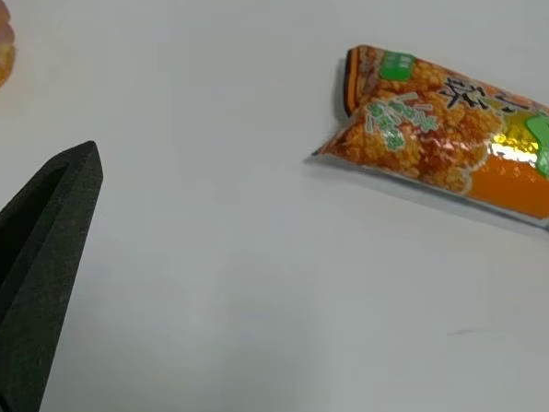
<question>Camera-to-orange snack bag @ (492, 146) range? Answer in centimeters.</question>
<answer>32.8 cm</answer>
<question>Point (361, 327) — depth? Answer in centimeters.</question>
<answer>30.2 cm</answer>
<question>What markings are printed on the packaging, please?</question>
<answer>It has pictures of crunchy-looking golden-brown food, along with dark and green East Asian-style characters.</answer>
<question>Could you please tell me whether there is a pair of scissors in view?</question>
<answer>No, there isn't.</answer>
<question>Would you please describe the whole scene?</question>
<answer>A shiny, mostly orange snack packet lies on a plain white surface at the upper right, running off the edge of the photo. A dark, pointed gripper finger reaches in from the left. Part of a small orange and pinkish object shows in the top left corner.</answer>
